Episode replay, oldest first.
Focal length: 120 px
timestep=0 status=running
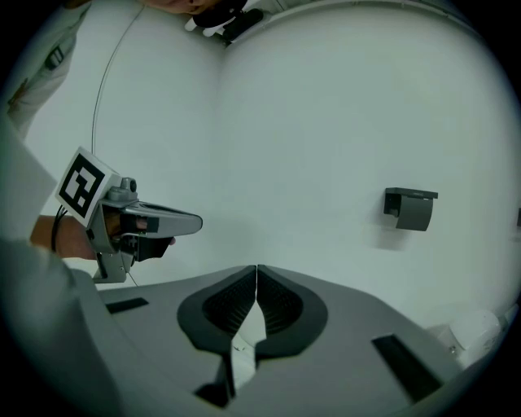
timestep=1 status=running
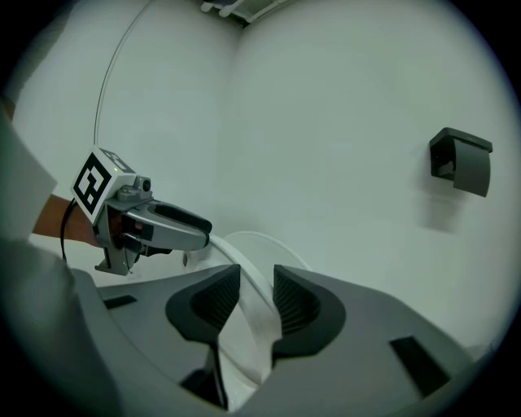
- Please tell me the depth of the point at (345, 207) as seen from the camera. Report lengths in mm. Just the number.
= 334
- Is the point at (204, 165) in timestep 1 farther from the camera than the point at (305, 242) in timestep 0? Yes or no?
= yes
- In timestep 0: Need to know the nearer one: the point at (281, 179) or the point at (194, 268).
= point at (281, 179)
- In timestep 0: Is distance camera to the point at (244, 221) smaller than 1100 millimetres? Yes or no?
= yes
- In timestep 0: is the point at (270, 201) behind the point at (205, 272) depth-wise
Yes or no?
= no
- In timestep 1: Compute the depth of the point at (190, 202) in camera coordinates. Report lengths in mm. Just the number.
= 718
